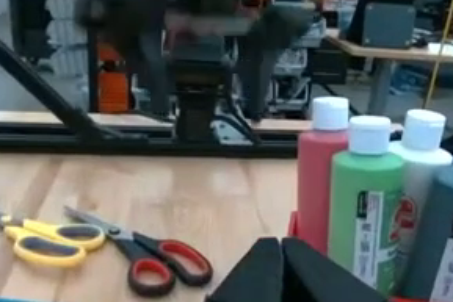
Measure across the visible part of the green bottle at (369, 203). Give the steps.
True size ≈ 4.4 cm
Edges: (331, 200), (396, 206)
Apparent size = sqrt((396 - 331)^2 + (206 - 200)^2) = 65 px
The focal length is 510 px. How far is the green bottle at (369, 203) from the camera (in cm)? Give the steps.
Depth = focal length * true size / apparent size = 510 * 4.4 / 65 = 34.5 cm
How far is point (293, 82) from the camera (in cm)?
232.5
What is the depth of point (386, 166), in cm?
33.6
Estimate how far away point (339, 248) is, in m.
0.36
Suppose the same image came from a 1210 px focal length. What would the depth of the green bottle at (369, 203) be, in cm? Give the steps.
Depth = focal length * true size / apparent size = 1210 * 4.4 / 65 = 81.9 cm
